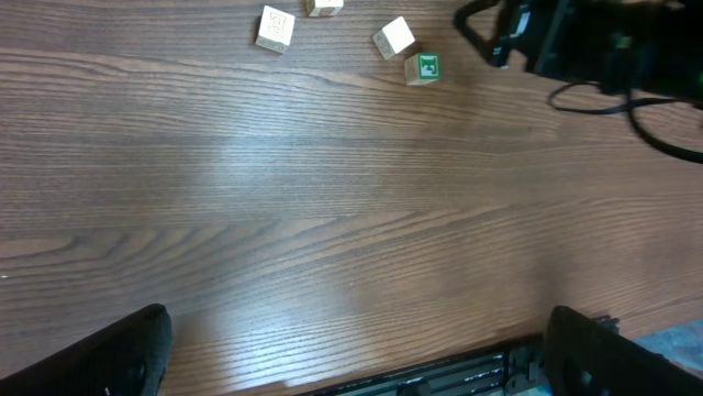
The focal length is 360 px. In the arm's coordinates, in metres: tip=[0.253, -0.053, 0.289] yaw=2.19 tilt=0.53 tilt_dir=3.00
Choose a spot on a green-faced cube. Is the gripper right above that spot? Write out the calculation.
Green-faced cube: at (423, 65)
Where the gripper would land: (243, 209)
Error right in the picture ~ 0.194 m
Error up in the picture ~ 0.162 m
Picture right, in the arm's axes = (cos(yaw), sin(yaw)) = (cos(2.19), sin(2.19)) = (-0.580, 0.814)
Picture up, in the arm's axes = (-sin(yaw), cos(yaw)) = (-0.814, -0.580)
Move = error right * picture right + error up * picture up = 0.194 * (-0.580, 0.814) + 0.162 * (-0.814, -0.580) = (-0.244, 0.064) m
Target = tip + move = (0.253, -0.053) + (-0.244, 0.064) = (0.009, 0.011) m
Length of the move = sqrt((-0.244)**2 + 0.064**2) = 0.252 m
Lined up (within 0.02 m)? 0.252 >= 0.02, so no
